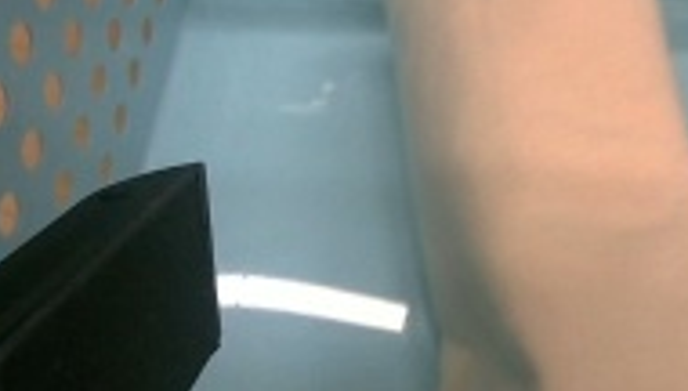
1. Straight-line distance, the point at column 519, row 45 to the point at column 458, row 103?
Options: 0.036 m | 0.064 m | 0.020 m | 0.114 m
0.020 m
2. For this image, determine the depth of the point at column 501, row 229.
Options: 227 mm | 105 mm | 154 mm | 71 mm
154 mm
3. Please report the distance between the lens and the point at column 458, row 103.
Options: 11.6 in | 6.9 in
6.9 in
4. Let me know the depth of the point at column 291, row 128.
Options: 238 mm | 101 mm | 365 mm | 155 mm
238 mm
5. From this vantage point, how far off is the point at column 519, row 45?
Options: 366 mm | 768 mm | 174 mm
174 mm
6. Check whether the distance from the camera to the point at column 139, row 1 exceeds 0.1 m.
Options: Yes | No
Yes
